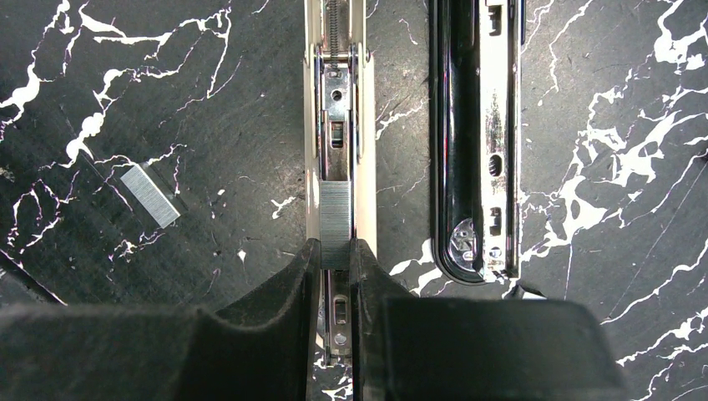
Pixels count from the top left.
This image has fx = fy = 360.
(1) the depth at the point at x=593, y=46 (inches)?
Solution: 6.4 inches.
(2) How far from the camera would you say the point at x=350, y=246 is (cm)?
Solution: 14.6 centimetres.
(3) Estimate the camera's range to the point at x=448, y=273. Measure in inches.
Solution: 7.3 inches.
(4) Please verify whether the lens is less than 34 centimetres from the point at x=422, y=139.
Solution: Yep.
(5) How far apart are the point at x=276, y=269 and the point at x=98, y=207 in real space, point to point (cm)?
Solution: 9.8 centimetres.
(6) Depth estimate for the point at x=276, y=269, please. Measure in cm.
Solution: 19.1 centimetres.
